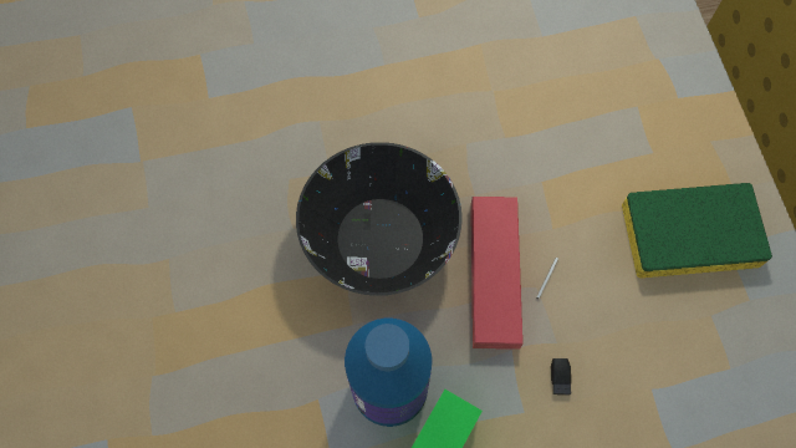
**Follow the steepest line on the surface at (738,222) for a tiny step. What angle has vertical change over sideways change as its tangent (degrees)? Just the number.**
0

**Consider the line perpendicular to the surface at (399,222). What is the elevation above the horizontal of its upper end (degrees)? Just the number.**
90

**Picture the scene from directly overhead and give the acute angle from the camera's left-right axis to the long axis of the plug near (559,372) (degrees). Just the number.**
89

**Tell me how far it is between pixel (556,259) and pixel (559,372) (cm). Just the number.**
10.3

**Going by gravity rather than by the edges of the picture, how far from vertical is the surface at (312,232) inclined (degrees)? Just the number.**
29

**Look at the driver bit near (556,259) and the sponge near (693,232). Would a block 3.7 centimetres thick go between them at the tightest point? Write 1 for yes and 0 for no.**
1

